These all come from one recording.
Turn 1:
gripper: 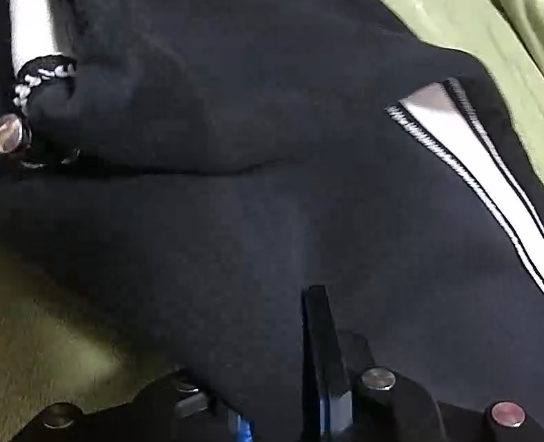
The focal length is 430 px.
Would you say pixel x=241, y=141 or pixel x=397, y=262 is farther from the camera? Pixel x=397, y=262.
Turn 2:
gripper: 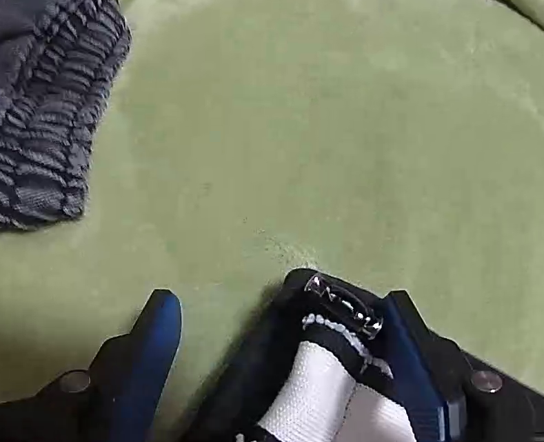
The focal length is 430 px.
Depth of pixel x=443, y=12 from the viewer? 355 mm.
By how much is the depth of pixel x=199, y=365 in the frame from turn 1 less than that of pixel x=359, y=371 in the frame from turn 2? 23 mm.
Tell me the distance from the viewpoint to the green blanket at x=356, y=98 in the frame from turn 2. 230 mm.
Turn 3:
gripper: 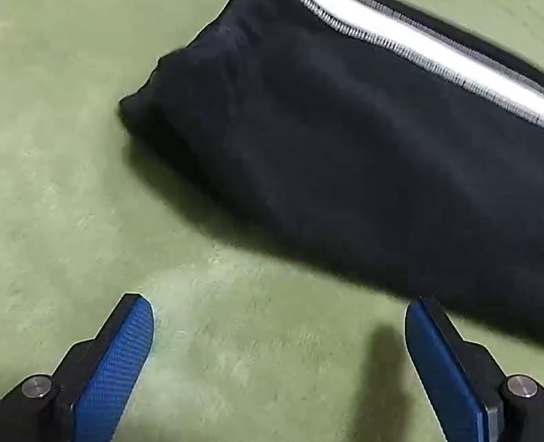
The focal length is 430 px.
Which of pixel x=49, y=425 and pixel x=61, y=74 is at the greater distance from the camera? Pixel x=61, y=74.
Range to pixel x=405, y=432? 109 mm.
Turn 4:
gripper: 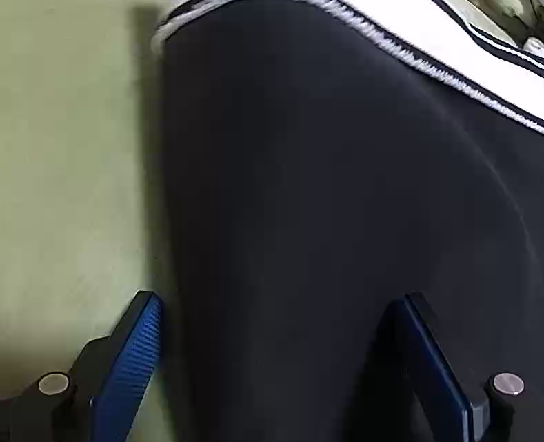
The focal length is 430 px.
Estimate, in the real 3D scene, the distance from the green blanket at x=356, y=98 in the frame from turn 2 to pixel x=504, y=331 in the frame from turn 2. 147 mm.
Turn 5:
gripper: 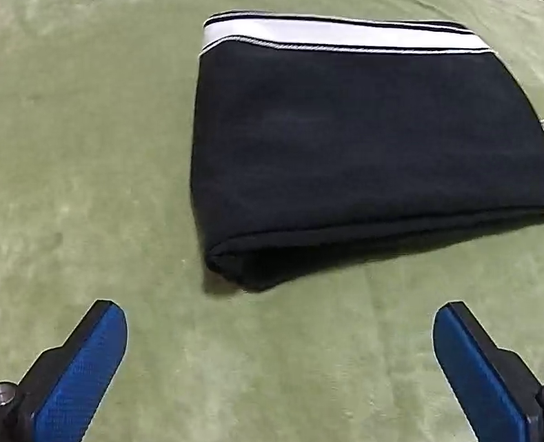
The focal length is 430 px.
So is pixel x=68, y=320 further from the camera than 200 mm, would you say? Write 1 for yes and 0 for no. 1
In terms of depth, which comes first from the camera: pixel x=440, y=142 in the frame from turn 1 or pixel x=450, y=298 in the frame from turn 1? Pixel x=450, y=298 in the frame from turn 1.
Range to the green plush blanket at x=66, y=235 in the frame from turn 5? 317 mm.
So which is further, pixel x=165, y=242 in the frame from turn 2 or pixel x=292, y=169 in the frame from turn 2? Pixel x=292, y=169 in the frame from turn 2.
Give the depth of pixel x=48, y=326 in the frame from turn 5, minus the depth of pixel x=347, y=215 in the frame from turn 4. 145 mm.
